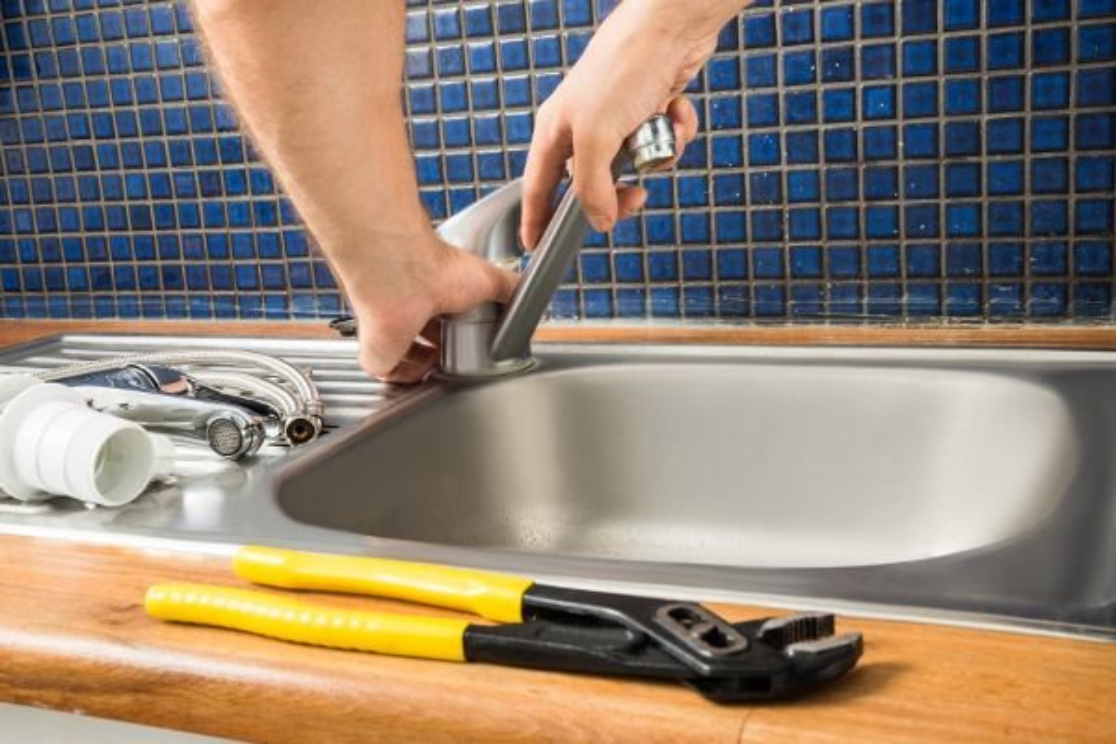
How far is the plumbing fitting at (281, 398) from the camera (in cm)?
93.5
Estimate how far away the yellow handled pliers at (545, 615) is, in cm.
48.3
